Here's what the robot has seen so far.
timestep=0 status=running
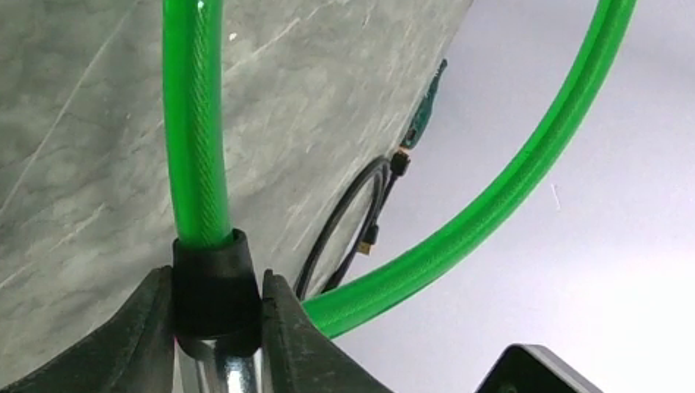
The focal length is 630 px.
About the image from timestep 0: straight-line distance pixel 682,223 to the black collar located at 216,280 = 544 mm
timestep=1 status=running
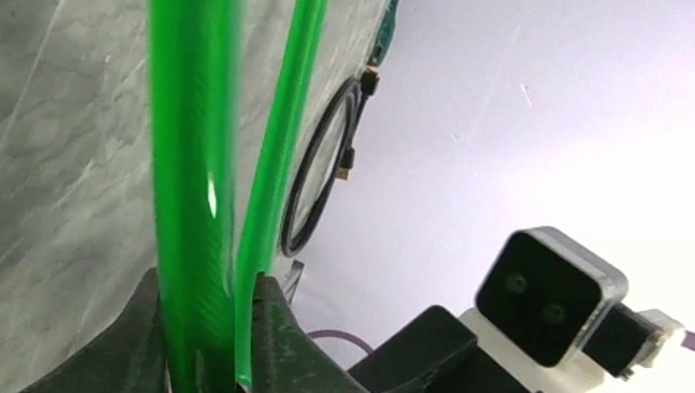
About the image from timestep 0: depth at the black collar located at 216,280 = 130 mm
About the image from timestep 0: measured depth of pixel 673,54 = 573 mm
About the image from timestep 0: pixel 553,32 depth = 591 mm
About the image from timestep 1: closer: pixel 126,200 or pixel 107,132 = Pixel 107,132
